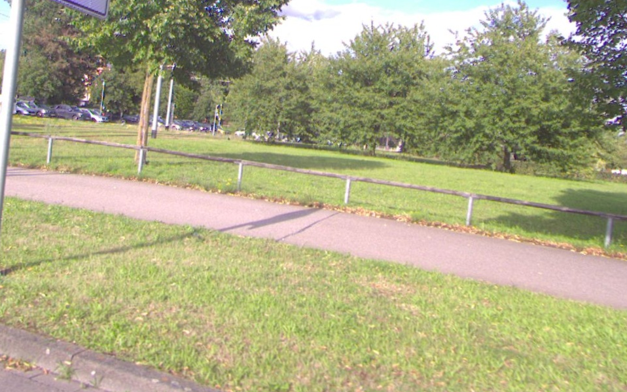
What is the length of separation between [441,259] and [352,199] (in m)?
5.25

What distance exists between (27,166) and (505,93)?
28.6 metres

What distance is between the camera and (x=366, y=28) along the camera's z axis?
44.2m

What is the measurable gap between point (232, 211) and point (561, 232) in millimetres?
6448

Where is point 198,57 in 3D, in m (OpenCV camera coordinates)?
(-2.80, -3.25, 15.40)

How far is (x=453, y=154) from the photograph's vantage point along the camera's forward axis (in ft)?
124

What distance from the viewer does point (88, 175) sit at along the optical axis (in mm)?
13679

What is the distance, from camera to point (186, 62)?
53.9ft

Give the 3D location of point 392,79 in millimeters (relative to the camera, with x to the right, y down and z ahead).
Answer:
(5230, -7527, 43102)

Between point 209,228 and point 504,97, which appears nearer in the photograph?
point 209,228

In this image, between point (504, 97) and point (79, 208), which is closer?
point (79, 208)

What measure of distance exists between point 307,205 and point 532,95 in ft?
87.8

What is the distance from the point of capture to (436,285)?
7.31 meters

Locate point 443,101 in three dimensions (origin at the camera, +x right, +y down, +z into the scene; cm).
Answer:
(779, -549, 3916)

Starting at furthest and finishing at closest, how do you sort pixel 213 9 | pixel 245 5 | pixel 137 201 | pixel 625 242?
pixel 213 9 → pixel 245 5 → pixel 625 242 → pixel 137 201

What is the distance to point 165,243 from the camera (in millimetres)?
7687

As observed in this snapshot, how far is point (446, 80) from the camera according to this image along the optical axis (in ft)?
125

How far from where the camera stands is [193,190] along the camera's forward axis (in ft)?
42.3

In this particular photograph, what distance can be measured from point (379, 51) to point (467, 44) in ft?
27.2

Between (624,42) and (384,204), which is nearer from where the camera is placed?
(624,42)

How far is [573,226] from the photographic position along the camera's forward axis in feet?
45.0

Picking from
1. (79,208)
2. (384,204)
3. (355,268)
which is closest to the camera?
(355,268)

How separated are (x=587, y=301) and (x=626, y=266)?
2991 mm
